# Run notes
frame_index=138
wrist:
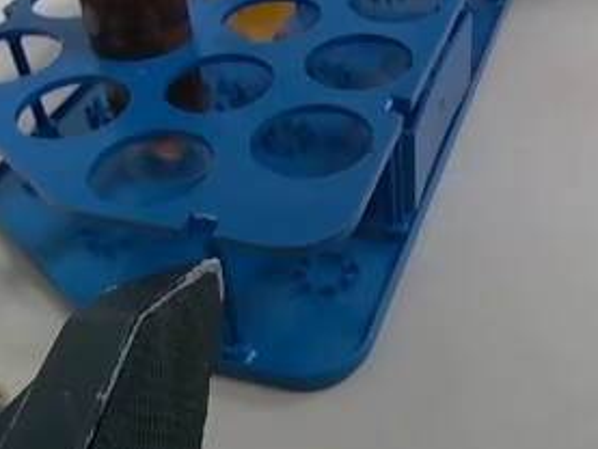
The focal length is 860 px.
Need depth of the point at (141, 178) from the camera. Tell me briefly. About 201 millimetres from the camera.
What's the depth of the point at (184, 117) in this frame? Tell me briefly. I'd estimate 209 millimetres.
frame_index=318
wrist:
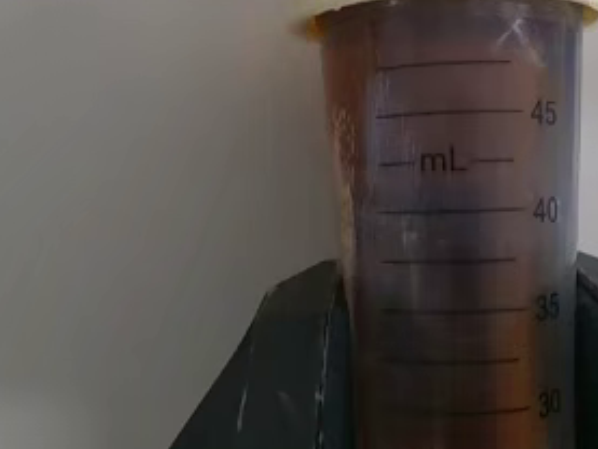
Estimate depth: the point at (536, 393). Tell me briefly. About 79 millimetres from the camera.
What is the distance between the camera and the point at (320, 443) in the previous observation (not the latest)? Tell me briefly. Roughly 186 millimetres.
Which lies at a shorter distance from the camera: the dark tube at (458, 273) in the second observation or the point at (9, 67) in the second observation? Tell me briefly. The dark tube at (458, 273) in the second observation, it seems.
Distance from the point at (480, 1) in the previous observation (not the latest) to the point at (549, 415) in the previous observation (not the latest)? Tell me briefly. It comes to 184 millimetres.
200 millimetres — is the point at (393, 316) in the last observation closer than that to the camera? yes
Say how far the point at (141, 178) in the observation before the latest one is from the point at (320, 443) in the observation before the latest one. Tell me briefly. Just about 73 millimetres.
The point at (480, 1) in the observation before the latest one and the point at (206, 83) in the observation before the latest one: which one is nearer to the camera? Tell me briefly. Going with the point at (206, 83) in the observation before the latest one.
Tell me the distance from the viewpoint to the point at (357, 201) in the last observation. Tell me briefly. I'd estimate 83 millimetres.
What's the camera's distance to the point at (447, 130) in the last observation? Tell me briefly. Roughly 77 millimetres from the viewpoint.
